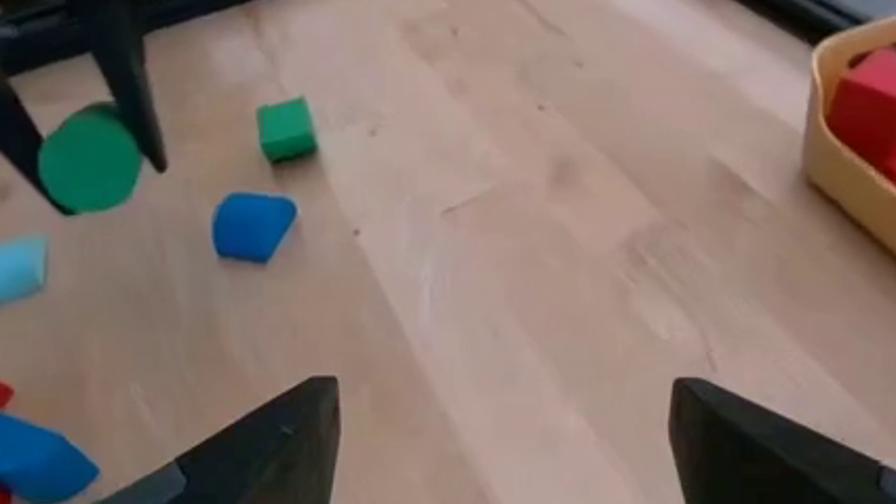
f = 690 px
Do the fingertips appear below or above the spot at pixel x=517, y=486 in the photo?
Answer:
Above
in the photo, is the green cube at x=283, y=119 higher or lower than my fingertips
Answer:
Higher
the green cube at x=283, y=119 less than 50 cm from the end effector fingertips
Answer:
Yes
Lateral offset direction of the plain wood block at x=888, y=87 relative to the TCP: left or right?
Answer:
Right
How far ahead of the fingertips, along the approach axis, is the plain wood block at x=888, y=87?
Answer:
19.5 cm
